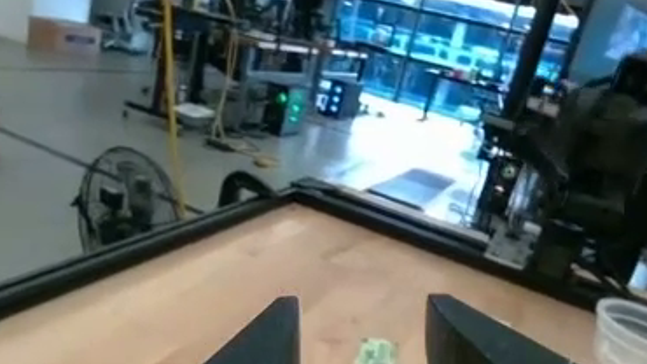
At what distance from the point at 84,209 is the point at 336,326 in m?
1.715

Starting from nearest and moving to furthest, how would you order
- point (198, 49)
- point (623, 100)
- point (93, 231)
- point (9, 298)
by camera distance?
point (9, 298)
point (623, 100)
point (93, 231)
point (198, 49)

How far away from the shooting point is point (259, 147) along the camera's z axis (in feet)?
15.571

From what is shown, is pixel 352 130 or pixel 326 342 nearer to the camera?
pixel 326 342

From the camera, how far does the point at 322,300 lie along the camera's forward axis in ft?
1.827

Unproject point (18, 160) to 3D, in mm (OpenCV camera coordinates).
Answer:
(-1776, -127, 3236)

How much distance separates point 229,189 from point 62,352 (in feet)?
1.398

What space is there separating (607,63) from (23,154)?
3207mm

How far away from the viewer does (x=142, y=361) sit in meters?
0.399

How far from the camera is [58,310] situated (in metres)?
0.436

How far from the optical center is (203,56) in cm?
515.3

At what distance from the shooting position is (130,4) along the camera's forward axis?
257.62 inches

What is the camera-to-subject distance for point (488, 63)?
535.8cm

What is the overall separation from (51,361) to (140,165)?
1.583m

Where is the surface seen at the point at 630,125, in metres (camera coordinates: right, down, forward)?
(0.283, -0.052, 0.532)

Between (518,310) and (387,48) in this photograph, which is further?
(387,48)

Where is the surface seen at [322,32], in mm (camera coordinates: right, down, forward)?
(-15, -1421, 5498)

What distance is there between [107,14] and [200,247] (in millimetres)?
6641

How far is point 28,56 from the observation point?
5.773 m

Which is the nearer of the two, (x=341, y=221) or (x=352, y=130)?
(x=341, y=221)

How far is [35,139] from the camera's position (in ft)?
12.130

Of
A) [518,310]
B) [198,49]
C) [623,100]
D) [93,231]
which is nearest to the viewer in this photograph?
[623,100]

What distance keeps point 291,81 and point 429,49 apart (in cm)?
135.3
